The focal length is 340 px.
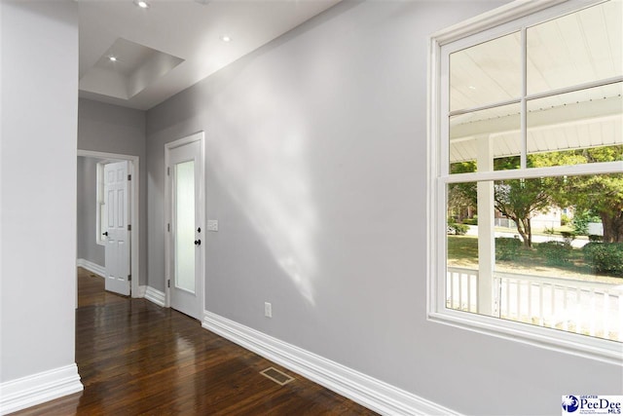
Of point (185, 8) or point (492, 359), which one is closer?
point (492, 359)

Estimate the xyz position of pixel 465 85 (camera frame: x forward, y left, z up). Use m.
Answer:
(2.02, -0.91, 0.72)

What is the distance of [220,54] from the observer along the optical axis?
325cm

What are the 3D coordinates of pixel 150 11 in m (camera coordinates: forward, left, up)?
(2.55, 1.21, 1.47)

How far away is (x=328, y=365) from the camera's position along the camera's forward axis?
8.20 ft

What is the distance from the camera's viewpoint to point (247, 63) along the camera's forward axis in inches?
128

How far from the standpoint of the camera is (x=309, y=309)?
105 inches

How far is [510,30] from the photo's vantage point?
5.93 feet

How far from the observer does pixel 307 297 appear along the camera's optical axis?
2.70m

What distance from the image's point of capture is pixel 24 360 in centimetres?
225

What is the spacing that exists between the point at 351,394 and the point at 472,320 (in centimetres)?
99

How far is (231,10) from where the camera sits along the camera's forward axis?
253 centimetres

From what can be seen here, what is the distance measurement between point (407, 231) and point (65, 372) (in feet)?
8.29

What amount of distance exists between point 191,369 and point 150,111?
3.71 metres

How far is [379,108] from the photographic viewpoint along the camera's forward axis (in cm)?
223

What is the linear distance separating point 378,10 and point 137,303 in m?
4.51

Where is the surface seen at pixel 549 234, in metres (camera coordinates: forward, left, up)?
(1.78, -1.24, -0.14)

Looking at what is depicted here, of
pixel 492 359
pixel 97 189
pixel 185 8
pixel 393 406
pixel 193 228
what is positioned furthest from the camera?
pixel 97 189

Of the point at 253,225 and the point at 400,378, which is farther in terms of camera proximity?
the point at 253,225

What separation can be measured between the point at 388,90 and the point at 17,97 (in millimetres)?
2430

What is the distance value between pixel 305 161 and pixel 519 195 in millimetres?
1490

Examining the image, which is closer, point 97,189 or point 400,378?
point 400,378

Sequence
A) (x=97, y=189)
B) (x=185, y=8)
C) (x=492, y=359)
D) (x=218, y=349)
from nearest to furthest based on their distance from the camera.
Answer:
(x=492, y=359)
(x=185, y=8)
(x=218, y=349)
(x=97, y=189)
